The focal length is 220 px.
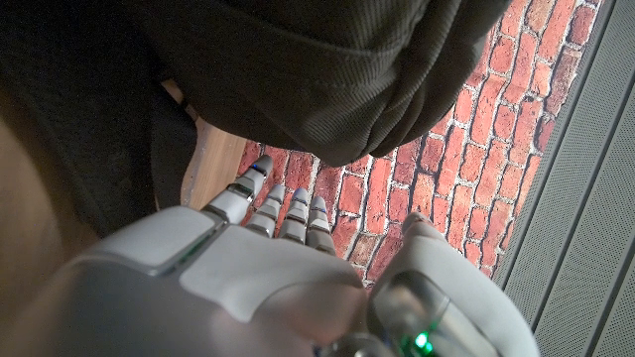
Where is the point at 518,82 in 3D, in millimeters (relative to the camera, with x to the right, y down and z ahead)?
(554, -269, 621)

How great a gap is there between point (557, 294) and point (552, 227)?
0.310 meters

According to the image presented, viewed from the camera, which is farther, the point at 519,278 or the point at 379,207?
the point at 519,278

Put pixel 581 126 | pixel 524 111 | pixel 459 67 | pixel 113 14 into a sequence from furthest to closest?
pixel 581 126 > pixel 524 111 > pixel 459 67 > pixel 113 14

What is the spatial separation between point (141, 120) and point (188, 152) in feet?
0.109

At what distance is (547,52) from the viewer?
24.46 inches

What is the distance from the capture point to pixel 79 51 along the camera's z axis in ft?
0.274

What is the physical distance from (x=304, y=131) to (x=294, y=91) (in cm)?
2.4

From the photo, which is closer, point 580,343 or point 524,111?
point 524,111

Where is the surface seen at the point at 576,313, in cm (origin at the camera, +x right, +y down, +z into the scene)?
(118.2, 54.5, 102.2)

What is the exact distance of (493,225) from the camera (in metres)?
0.661

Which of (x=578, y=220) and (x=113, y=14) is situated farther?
(x=578, y=220)

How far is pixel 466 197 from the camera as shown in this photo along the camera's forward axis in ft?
2.083

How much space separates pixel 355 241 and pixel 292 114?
1.674 feet

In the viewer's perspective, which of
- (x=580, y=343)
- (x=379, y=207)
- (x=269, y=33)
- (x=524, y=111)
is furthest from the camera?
(x=580, y=343)

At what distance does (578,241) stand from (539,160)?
0.817 m

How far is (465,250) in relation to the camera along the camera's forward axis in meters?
0.647

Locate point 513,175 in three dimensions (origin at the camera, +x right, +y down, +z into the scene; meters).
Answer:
(0.564, -0.031, 0.648)

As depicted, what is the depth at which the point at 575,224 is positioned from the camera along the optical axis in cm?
110.4

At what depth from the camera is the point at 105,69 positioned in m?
0.094

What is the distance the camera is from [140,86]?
0.112 m

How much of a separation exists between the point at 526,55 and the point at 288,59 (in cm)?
85.3

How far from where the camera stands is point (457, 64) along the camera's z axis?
0.354ft
